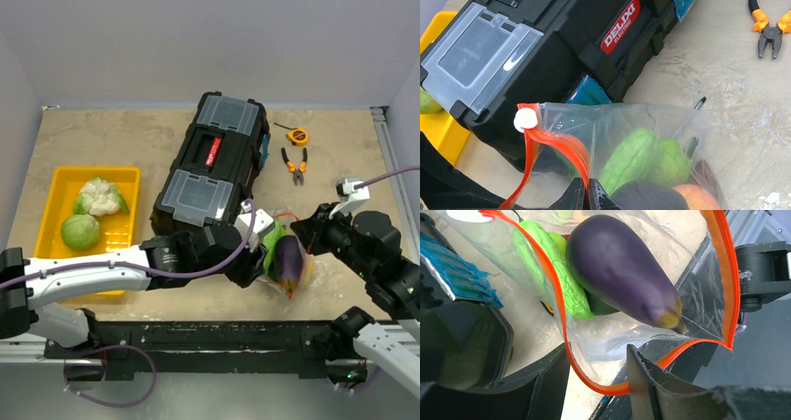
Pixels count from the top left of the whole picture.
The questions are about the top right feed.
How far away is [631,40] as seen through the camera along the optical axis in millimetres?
344

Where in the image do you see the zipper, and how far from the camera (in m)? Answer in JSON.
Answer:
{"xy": [568, 145], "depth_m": 0.141}

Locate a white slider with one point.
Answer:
[526, 119]

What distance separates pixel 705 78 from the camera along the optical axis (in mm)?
416

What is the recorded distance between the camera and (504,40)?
0.930 ft

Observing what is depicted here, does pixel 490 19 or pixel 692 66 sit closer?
pixel 490 19

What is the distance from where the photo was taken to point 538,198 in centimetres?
41.5

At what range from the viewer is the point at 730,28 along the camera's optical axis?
43.9 cm

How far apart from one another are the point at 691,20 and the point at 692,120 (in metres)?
0.184

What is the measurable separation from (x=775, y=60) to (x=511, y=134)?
37.0 centimetres

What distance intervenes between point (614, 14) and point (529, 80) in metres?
0.128

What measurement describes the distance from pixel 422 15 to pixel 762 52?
33.01 inches

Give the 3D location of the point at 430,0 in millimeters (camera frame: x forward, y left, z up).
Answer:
(755, 506, 302)

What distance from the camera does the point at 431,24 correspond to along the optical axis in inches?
24.90

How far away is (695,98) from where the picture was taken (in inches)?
16.08

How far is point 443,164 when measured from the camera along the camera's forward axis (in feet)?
0.605

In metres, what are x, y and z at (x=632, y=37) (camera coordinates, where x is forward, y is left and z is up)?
(0.343, -0.033, 0.084)

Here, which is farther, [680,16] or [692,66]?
[692,66]
